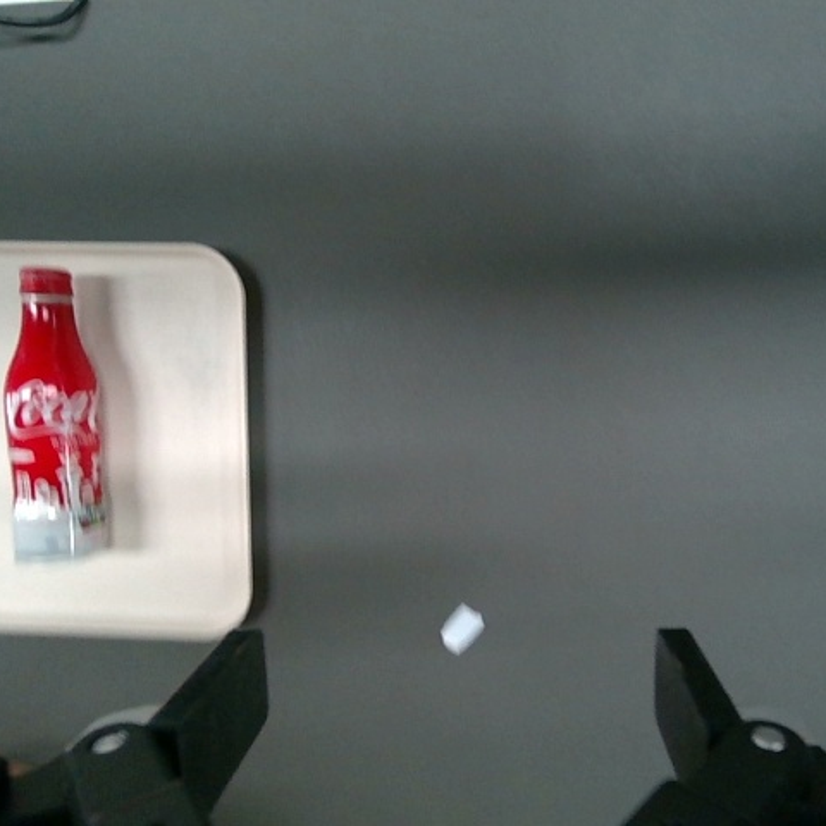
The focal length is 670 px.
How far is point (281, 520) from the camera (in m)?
0.462
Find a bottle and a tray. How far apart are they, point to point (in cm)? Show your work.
Bottle: pixel (52, 429), depth ~ 41.4 cm
Tray: pixel (160, 308), depth ~ 44.9 cm
Offset in the image plane ~ 9.6 cm
Depth offset = 44.9 - 41.4 = 3.5 cm
Straight-line distance = sqrt(offset in the image plane**2 + depth offset**2) = sqrt(9.6**2 + 3.5**2) = 10.2 cm
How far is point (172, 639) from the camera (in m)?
0.471
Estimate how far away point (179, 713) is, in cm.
10.8
